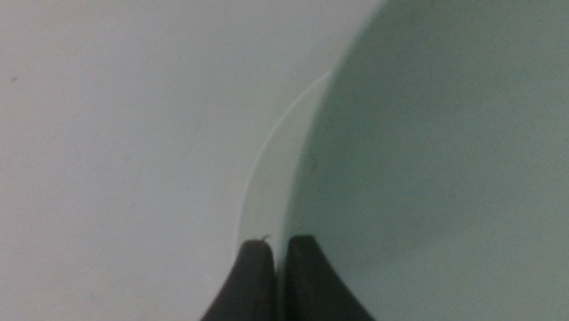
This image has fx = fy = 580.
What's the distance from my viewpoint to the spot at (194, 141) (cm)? 23.6 centimetres.
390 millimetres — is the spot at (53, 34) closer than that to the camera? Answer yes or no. Yes.
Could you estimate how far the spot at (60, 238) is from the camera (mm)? 217 millimetres.
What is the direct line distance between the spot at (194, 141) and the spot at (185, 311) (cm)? 6.7 centimetres.
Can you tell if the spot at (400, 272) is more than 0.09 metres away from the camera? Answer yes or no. Yes.
